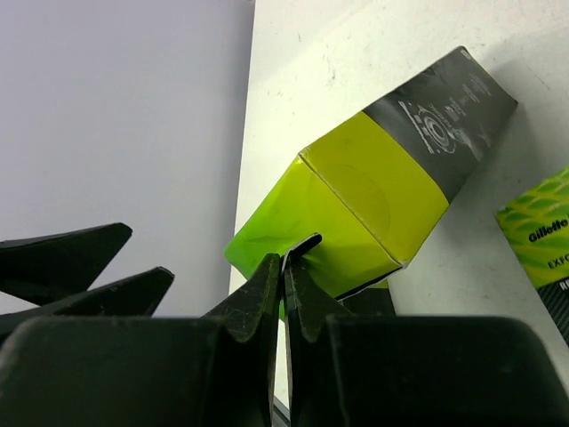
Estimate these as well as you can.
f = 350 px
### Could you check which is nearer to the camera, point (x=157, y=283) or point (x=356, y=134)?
Point (x=356, y=134).

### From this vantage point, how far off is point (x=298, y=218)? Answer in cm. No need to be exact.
13 cm.

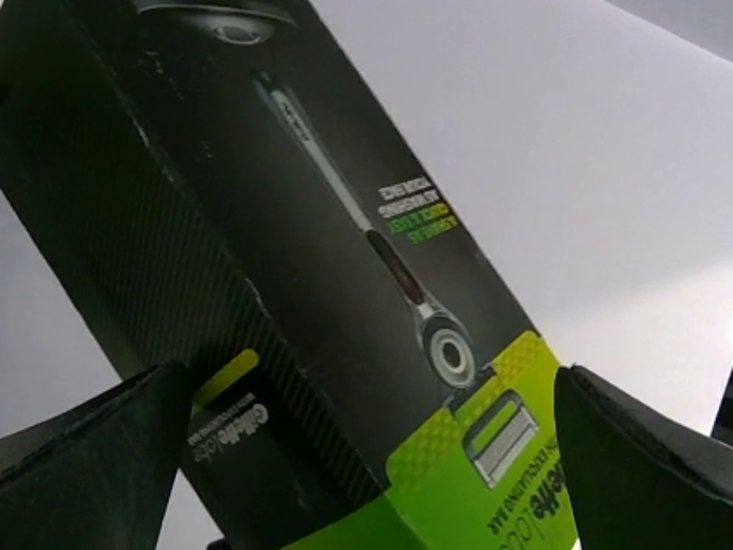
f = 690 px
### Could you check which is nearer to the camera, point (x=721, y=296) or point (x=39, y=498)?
Point (x=39, y=498).

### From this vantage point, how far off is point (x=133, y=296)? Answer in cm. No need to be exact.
16 cm.

